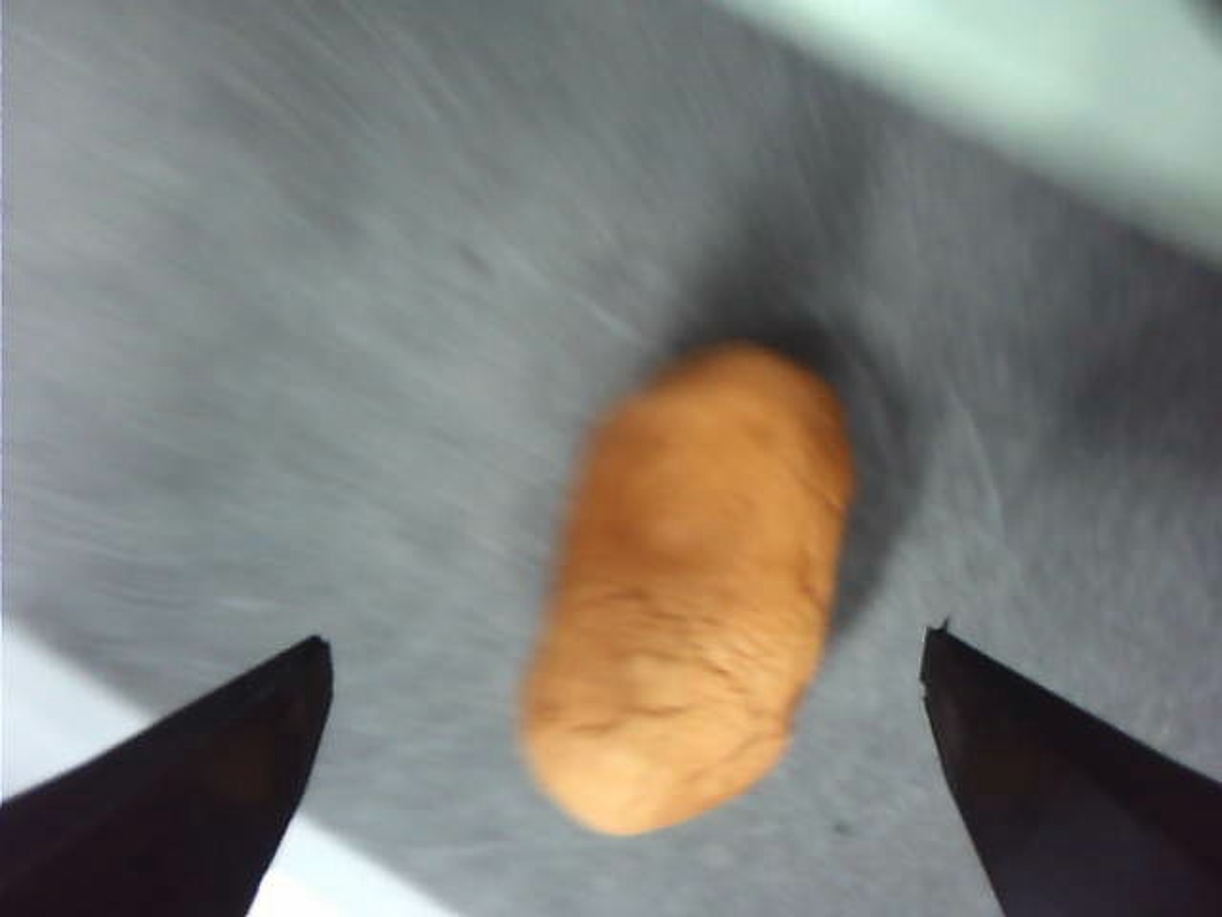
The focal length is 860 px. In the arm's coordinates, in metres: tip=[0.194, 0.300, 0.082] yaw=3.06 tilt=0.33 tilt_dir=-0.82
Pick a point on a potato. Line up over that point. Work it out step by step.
Potato: at (684, 631)
Spot straight below the gripper: (650, 634)
Error right in the image ≈ 0.005 m
Error up in the image ≈ 0.000 m
Image right, in the arm's axes = (cos(yaw), sin(yaw)) = (cos(3.06), sin(3.06)) = (-0.997, 0.082)
Image up, in the arm's axes = (-sin(yaw), cos(yaw)) = (-0.082, -0.997)
Move = error right * image right + error up * image up = 0.005 * (-0.997, 0.082) + 0.000 * (-0.082, -0.997) = (-0.005, 0.000) m
Target = tip + move = (0.194, 0.300) + (-0.005, 0.000) = (0.189, 0.300) m
Length of the move = sqrt((-0.005)^2 + 0.000^2) = 0.005 m
Lined up to begin with (within 0.02 m)? 0.005 < 0.02, so yes
